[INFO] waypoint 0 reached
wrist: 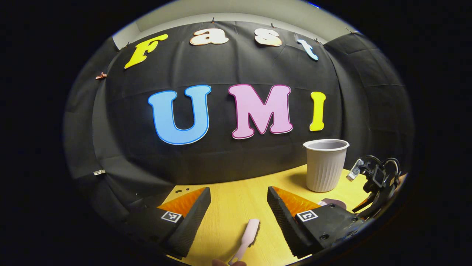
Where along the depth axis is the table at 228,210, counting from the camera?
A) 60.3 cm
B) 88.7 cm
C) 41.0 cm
C

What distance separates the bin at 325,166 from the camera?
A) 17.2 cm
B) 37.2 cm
B

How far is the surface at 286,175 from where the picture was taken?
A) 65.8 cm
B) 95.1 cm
A

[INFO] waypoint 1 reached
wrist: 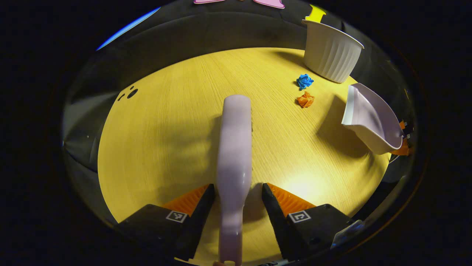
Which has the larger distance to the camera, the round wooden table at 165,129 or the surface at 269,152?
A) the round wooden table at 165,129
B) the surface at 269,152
A

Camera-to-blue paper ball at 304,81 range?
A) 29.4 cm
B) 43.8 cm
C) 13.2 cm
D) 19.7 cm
D

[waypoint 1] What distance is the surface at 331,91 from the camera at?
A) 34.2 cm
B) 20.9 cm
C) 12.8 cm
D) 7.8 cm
B

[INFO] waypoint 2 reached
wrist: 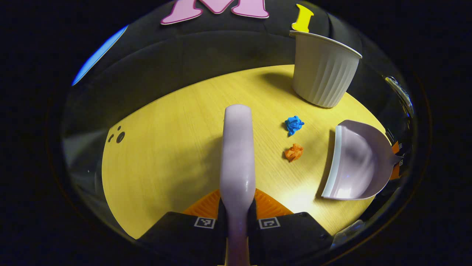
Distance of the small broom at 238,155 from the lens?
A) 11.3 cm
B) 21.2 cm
A

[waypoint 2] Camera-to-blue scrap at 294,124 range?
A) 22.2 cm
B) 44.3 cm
A

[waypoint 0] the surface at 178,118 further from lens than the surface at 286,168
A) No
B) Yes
A

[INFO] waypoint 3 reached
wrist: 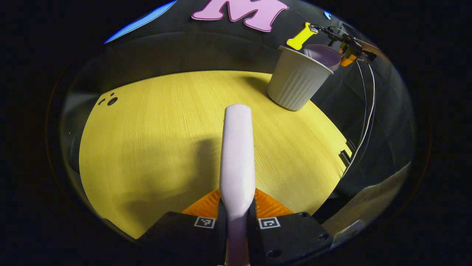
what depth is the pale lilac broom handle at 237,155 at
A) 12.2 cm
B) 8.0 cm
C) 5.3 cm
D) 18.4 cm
A

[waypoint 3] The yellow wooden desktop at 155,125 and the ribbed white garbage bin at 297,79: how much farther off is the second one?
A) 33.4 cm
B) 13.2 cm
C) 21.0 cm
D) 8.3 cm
D

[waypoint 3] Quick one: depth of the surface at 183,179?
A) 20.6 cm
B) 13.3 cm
A

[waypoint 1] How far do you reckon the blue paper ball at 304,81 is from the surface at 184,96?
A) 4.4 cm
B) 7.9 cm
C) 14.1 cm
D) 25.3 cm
D

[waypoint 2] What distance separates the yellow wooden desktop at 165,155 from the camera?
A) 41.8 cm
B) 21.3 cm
B

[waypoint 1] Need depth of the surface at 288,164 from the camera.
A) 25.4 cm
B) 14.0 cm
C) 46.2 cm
B

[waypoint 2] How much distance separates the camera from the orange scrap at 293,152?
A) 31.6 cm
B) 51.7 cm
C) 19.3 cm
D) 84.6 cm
C

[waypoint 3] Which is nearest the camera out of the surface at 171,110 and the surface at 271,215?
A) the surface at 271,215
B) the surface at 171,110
A

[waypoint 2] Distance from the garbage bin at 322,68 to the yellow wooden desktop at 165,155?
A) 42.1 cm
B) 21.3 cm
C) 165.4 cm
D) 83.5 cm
A

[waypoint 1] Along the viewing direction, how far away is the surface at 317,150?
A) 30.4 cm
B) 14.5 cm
B

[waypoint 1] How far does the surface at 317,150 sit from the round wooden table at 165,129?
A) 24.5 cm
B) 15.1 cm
A

